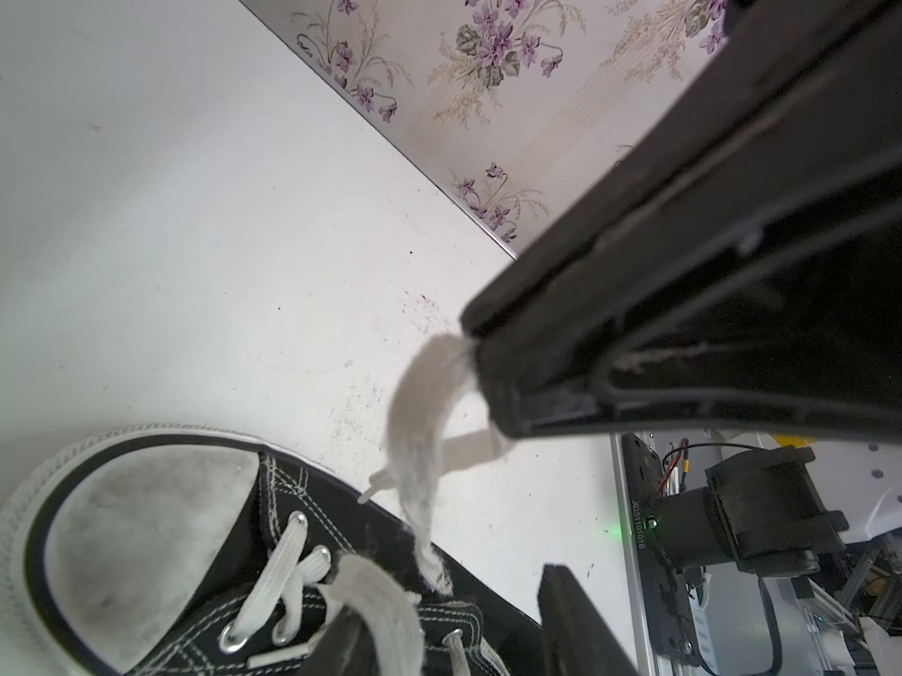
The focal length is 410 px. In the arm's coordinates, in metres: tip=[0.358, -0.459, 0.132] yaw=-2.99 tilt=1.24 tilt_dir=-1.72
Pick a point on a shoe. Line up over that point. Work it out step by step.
Shoe: at (150, 531)
Going straight down, the gripper lands at: (323, 620)
Gap right in the image ~ -0.060 m
Gap up in the image ~ 0.018 m
Image right, in the arm's axes = (cos(yaw), sin(yaw)) = (cos(-2.99), sin(-2.99)) = (-0.989, -0.151)
Image up, in the arm's axes = (-sin(yaw), cos(yaw)) = (0.151, -0.989)
Move = gap right * image right + gap up * image up = -0.060 * (-0.989, -0.151) + 0.018 * (0.151, -0.989) = (0.062, -0.009) m
Target = tip + move = (0.358, -0.459) + (0.062, -0.009) = (0.420, -0.468) m
Distance to move = sqrt(0.062**2 + (-0.009)**2) = 0.063 m
Lined up already (within 0.02 m)? 0.063 >= 0.02, so no
